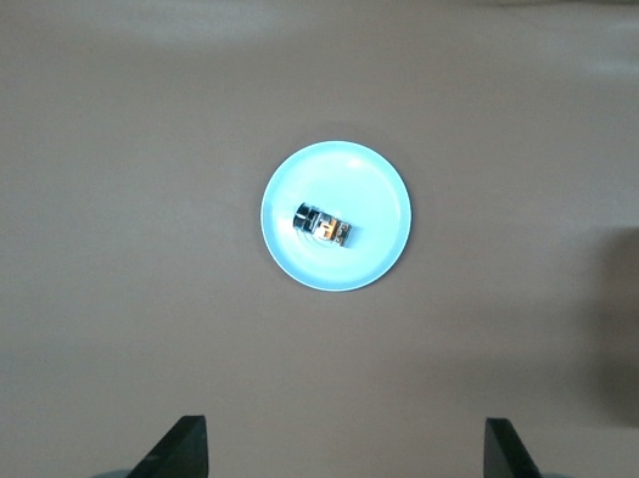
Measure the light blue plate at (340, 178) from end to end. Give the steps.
Actual size ~ 18.5 cm
Edge pixels: (269, 249), (403, 182)
Size in pixels = sqrt((403 - 269)**2 + (249 - 182)**2) = 150 px
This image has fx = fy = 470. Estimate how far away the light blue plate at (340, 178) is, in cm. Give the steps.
Distance = focal length * actual size / size in pixels = 470 * 18.5 / 150 = 58.0 cm
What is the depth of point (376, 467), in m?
0.602
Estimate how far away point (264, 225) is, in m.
0.583
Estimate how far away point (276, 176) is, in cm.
58.3
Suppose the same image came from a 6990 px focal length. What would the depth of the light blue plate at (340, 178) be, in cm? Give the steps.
Distance = focal length * actual size / size in pixels = 6990 * 18.5 / 150 = 862.1 cm
